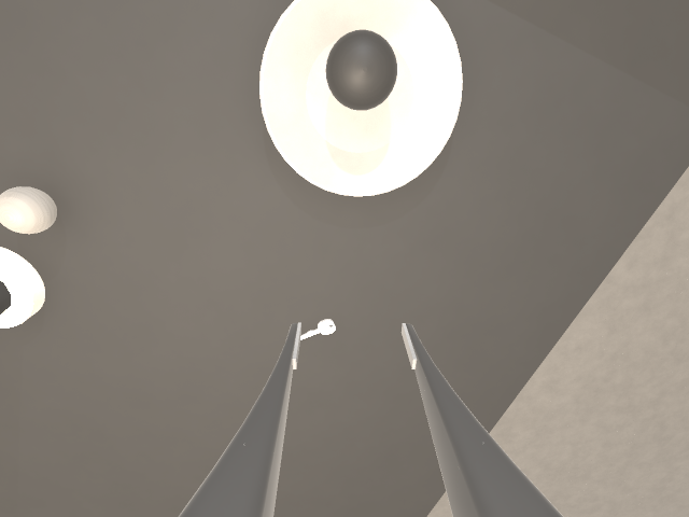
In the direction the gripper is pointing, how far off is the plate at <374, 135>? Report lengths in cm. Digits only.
21.6
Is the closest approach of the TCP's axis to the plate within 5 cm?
no
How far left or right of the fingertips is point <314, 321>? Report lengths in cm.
left: 3.2
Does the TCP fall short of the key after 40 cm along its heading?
no
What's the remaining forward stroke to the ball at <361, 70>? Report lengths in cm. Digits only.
15.9
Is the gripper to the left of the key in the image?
no
